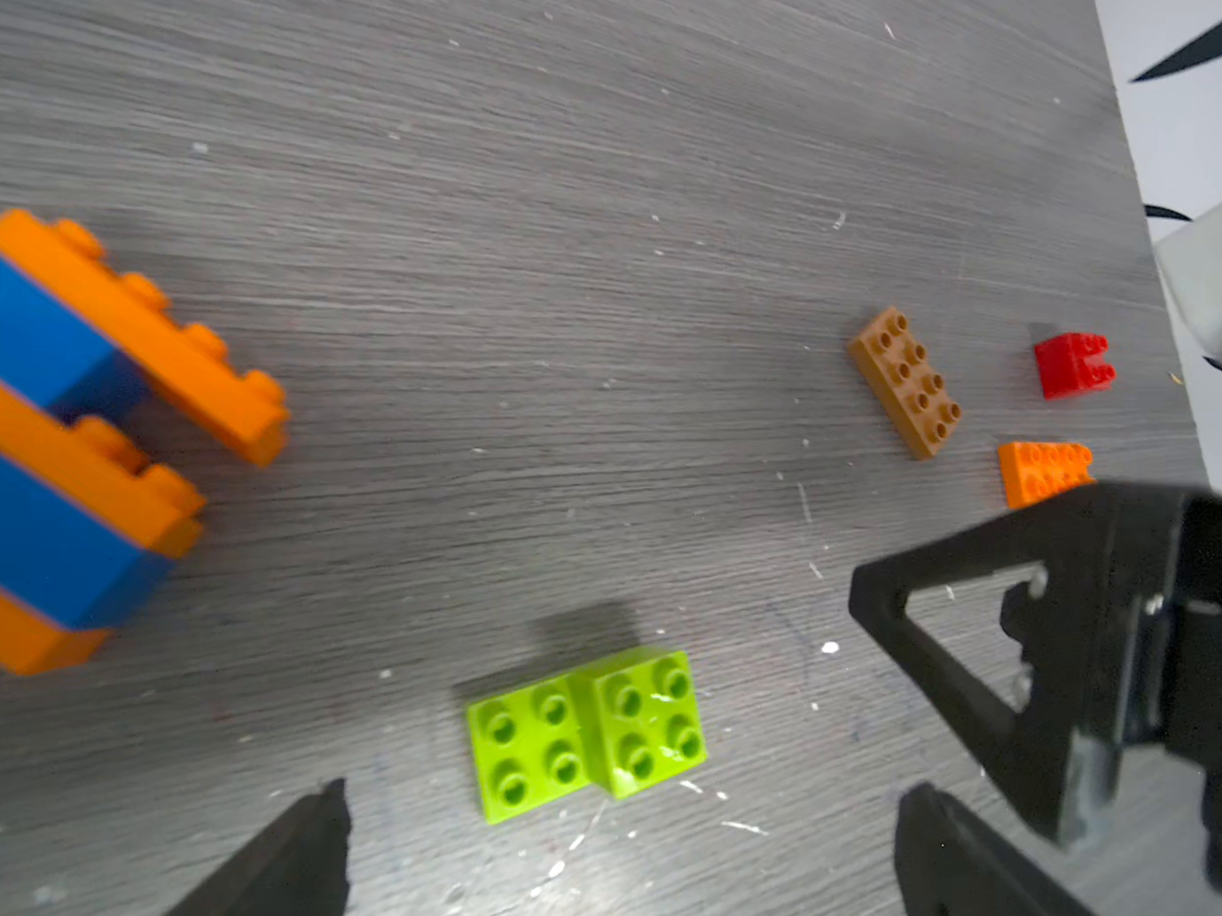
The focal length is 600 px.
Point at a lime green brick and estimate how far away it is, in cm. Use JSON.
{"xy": [584, 732], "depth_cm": 17.7}
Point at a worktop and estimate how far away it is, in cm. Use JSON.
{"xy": [575, 213], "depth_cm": 22.5}
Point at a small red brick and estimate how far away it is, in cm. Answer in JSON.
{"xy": [1074, 365], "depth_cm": 33.4}
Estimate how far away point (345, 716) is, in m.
0.17
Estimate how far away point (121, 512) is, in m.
0.12
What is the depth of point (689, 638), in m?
0.22
